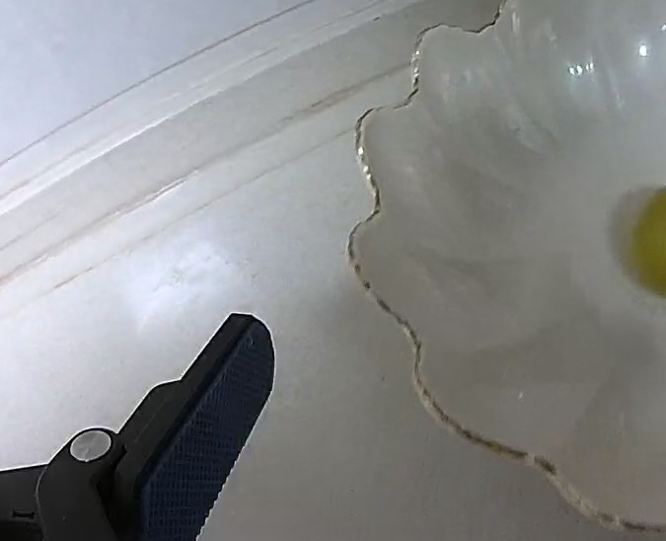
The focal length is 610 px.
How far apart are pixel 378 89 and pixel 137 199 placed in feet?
0.534

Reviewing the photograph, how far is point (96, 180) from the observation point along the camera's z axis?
1.106 feet

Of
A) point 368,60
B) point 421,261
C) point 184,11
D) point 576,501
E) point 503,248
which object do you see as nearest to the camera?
point 576,501

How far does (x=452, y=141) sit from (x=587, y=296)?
93 millimetres

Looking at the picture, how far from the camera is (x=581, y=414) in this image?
0.214 metres

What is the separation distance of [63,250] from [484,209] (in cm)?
25.5

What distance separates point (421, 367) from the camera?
0.187 metres

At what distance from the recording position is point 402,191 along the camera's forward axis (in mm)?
246

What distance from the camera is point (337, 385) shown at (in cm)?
26.4

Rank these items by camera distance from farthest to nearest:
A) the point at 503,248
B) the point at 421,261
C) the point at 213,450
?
1. the point at 503,248
2. the point at 421,261
3. the point at 213,450

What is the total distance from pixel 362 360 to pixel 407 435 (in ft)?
0.132

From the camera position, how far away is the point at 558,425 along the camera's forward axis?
0.658ft

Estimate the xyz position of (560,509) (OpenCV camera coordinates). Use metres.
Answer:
(0.080, 0.095, 0.209)

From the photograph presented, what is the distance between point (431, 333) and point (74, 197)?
0.237 metres

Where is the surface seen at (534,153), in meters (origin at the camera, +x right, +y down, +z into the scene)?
(0.098, -0.057, 0.281)

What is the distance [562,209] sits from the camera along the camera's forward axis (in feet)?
0.879

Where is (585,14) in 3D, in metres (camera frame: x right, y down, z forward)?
(0.126, -0.130, 0.270)

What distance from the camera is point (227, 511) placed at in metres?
0.247

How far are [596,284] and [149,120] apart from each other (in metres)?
0.251

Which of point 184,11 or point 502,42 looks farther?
point 184,11

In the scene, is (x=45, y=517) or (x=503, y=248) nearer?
(x=45, y=517)

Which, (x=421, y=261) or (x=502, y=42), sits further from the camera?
(x=502, y=42)

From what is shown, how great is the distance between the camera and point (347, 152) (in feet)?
1.100
